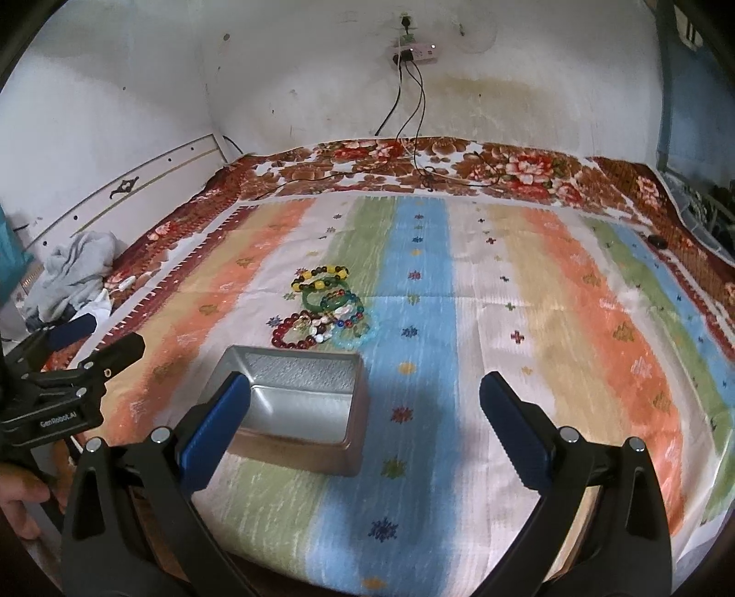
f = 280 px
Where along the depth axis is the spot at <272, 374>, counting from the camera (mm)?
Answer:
283 mm.
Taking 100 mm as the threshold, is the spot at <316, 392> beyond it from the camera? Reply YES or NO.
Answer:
YES
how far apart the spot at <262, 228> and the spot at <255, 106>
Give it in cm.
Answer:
I get 84.7 cm.
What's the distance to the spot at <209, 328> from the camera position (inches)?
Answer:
Depth: 14.9 in.
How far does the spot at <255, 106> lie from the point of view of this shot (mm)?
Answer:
1006 mm.
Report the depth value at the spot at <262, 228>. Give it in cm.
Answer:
The camera is 63.4 cm from the spot at <262, 228>.
